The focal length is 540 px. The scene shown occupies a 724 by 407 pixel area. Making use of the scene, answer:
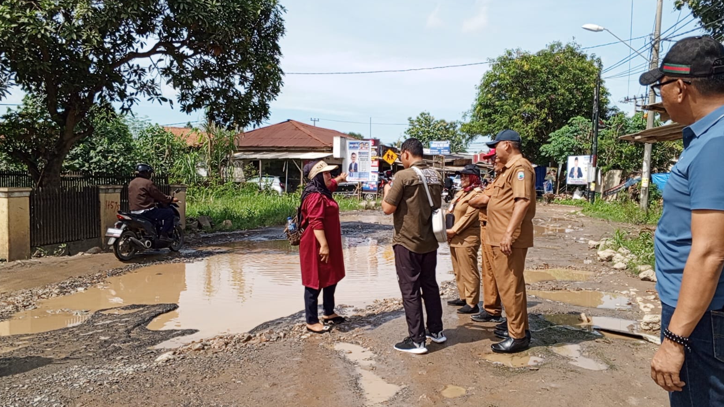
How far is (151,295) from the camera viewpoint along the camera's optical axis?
23.0 feet

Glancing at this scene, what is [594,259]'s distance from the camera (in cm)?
1006

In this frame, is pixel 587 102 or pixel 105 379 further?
pixel 587 102

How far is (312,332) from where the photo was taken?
518cm

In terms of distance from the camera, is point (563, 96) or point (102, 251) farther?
point (563, 96)

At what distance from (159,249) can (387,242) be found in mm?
5305

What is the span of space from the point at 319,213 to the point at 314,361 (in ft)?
4.55

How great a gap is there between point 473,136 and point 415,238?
3258 cm

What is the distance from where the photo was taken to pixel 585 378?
12.9 ft

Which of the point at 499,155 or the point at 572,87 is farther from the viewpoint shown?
the point at 572,87

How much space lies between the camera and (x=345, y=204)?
2275 cm

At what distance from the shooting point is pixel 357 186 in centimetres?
2561

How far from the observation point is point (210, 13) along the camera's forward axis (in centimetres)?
992

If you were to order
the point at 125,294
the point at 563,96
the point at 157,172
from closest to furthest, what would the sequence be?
the point at 125,294 < the point at 157,172 < the point at 563,96

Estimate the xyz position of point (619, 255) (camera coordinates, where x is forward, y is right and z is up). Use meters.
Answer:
(9.47, 4.51, -0.91)

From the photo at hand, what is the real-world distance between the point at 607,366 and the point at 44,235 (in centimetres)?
920

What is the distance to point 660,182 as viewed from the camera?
44.8 ft

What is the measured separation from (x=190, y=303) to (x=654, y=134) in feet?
25.8

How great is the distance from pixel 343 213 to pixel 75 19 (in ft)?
43.1

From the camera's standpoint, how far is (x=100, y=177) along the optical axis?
11057mm

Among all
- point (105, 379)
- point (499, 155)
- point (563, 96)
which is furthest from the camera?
point (563, 96)

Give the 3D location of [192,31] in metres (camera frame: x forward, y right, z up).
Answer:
(10.64, -3.34, 3.40)

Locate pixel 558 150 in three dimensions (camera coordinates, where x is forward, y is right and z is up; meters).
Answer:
(30.46, 11.09, 2.97)
